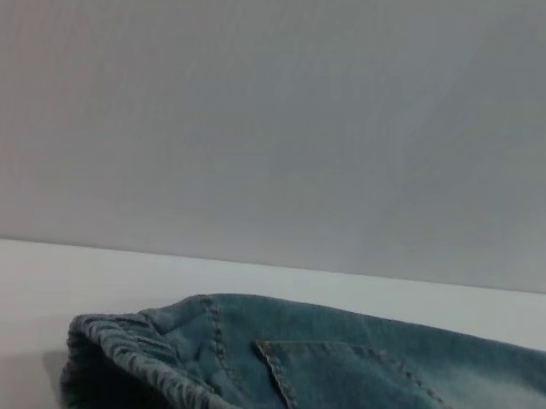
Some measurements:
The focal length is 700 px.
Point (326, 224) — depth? Estimated at 54.3 centimetres.
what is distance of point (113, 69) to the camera Maybe 38.7 centimetres.
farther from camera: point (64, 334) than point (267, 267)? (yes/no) No
